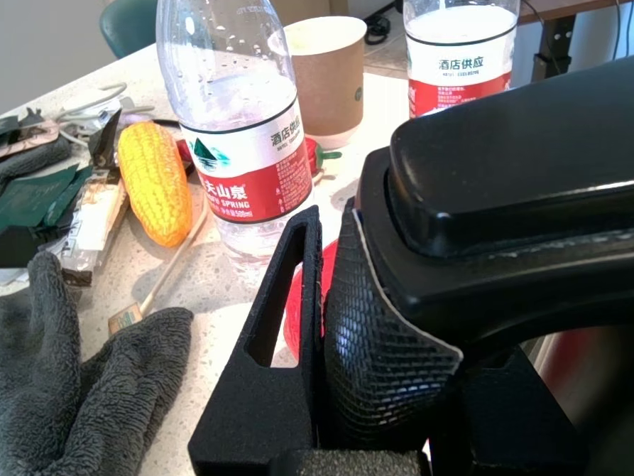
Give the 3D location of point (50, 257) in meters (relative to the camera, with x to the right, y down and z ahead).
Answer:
(-0.173, 0.013, 0.302)

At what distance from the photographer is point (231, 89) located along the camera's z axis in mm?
220

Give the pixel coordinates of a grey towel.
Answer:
[10,386]

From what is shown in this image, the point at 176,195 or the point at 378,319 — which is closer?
the point at 378,319

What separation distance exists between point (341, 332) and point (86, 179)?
0.383 metres

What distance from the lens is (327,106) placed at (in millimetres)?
398

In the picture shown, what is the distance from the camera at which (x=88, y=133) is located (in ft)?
1.622

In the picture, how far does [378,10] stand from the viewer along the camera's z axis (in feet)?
10.648

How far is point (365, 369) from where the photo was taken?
69 mm

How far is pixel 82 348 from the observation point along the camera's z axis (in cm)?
28.4

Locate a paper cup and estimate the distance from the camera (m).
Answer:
[326,73], 0.376 m

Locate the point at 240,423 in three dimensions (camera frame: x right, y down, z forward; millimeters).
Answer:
(-12, 30, 74)

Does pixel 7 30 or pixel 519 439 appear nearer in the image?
pixel 519 439

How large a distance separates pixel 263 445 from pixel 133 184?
1.080 ft

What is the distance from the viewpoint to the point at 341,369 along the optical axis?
0.074 metres

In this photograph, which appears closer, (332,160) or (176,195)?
(176,195)

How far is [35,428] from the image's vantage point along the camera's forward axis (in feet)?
0.666

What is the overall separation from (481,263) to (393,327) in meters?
0.014

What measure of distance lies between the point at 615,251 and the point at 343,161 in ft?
1.178
